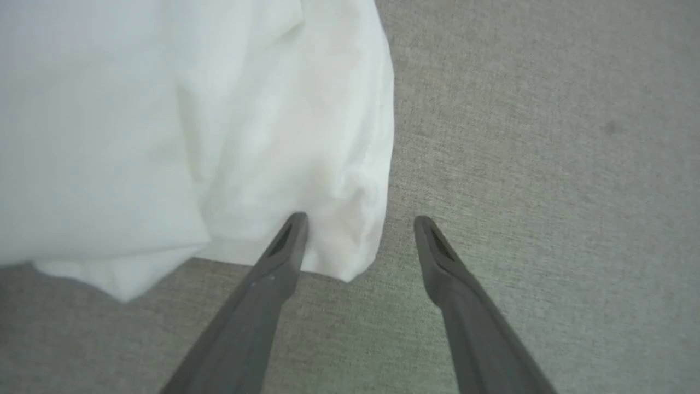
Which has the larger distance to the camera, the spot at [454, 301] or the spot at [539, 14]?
the spot at [539, 14]
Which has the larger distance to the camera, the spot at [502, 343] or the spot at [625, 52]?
the spot at [625, 52]
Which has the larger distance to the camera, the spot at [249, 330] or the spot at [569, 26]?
the spot at [569, 26]
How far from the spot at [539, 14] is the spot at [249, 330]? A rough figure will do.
around 20 centimeters
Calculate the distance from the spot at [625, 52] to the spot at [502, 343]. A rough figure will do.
around 20 centimeters
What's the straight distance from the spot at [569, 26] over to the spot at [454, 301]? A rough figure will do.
around 17 centimeters
